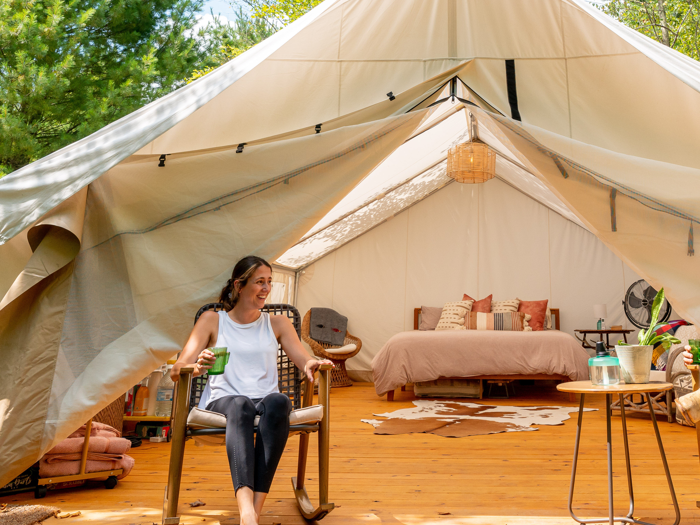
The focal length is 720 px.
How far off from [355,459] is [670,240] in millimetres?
2080

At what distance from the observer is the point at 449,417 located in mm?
5531

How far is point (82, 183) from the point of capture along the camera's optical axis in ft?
9.81

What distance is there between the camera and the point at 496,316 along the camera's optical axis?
25.3 ft

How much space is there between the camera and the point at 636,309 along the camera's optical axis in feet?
24.7

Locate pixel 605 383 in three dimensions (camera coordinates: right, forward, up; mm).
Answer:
(934, 2525, -444)

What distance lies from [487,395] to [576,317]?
168 centimetres

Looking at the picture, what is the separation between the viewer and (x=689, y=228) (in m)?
3.13

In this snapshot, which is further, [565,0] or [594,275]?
[594,275]

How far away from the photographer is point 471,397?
671cm

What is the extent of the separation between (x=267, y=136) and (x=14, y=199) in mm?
995

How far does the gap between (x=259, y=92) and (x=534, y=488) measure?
2151mm

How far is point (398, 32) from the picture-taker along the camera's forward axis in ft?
10.6

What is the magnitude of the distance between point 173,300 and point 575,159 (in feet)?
6.09

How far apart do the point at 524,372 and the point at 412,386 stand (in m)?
1.21

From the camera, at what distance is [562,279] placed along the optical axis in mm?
7933

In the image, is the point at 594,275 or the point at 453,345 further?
the point at 594,275

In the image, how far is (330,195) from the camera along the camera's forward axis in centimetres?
345

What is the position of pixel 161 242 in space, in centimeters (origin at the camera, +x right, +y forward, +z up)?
(-80, 339, 9)

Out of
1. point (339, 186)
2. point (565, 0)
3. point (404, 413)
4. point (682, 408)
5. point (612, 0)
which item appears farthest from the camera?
point (612, 0)

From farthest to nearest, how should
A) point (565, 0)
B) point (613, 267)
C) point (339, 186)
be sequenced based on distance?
1. point (613, 267)
2. point (339, 186)
3. point (565, 0)

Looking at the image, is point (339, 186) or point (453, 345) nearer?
point (339, 186)

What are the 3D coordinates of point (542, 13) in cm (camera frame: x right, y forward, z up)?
(86, 304, 111)
